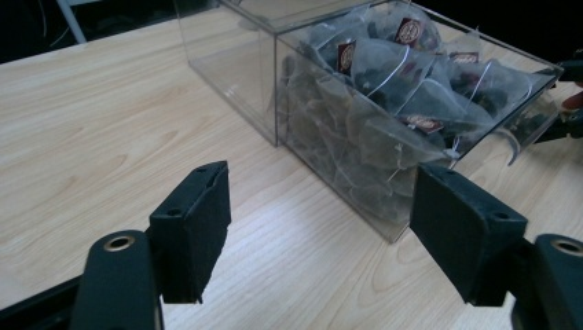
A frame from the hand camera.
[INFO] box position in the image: x=248, y=76
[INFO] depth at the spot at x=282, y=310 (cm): 18.8
